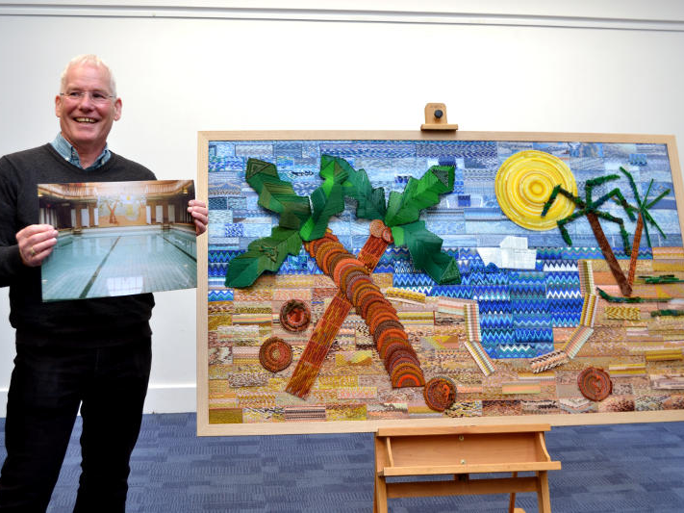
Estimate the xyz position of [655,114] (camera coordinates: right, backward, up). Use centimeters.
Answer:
(196, -362, 89)

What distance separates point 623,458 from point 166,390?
2347 millimetres

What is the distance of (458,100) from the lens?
3.46 metres

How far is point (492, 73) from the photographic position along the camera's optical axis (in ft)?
11.5

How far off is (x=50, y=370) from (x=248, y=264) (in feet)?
2.10

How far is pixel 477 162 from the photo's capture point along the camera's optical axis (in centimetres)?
188

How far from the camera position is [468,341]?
179 cm

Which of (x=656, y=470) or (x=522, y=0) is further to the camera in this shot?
(x=522, y=0)

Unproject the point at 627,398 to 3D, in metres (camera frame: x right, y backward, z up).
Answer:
(0.90, -1.82, -0.45)

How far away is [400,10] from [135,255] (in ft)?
8.74

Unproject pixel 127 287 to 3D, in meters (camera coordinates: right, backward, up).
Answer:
(-0.50, -1.32, -0.07)

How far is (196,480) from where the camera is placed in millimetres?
2298

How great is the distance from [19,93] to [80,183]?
2.40 meters

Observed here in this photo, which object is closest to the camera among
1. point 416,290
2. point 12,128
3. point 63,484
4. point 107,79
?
point 107,79

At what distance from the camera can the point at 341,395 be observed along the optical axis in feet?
5.62

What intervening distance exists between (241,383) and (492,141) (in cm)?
111

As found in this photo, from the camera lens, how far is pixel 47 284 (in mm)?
1223

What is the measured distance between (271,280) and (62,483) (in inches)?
53.3

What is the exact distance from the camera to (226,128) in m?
3.32

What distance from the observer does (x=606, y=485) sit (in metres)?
2.29

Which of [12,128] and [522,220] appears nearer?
[522,220]

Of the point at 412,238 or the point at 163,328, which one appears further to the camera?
the point at 163,328

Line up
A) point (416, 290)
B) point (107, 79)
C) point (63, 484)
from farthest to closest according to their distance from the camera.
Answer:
point (63, 484) → point (416, 290) → point (107, 79)
